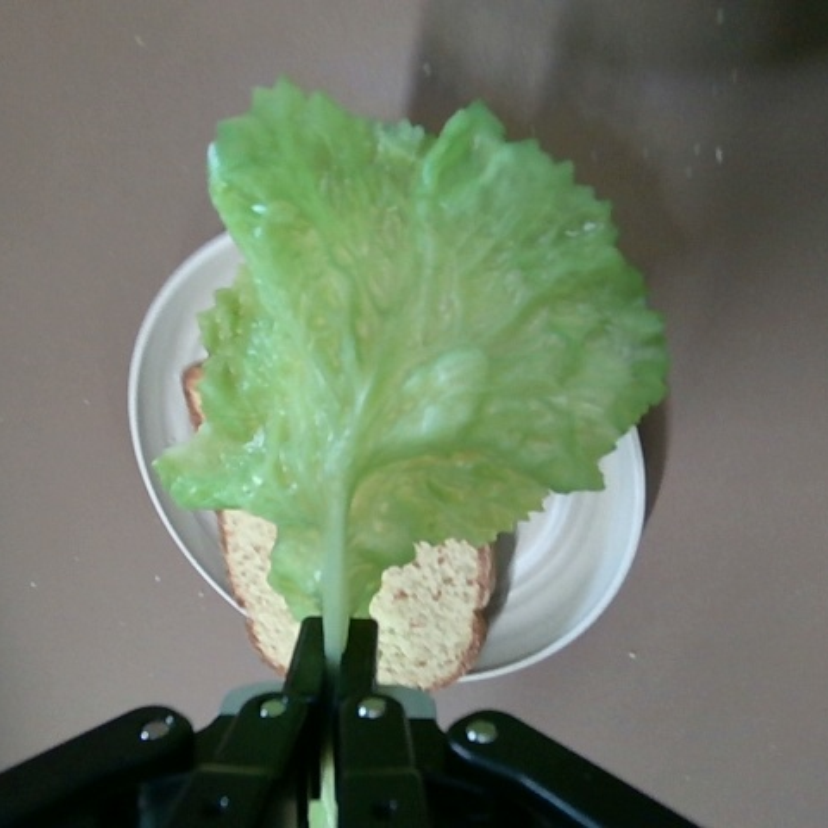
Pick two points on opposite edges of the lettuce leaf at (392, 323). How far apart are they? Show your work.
True size ≈ 12.7 cm
Edge pixels: (214, 508), (553, 158)
Size in pixels = √((553 - 214)² + (508 - 158)²) = 487 px
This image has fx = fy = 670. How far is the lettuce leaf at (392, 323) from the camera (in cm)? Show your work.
Depth = focal length · true size / size in pixels = 670 · 12.7 / 487 = 17.5 cm
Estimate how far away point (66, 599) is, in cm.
38.9
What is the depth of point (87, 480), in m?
0.338
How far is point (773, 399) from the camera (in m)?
0.214
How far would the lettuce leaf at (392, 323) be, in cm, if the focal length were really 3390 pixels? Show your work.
Depth = focal length · true size / size in pixels = 3390 · 12.7 / 487 = 88.4 cm
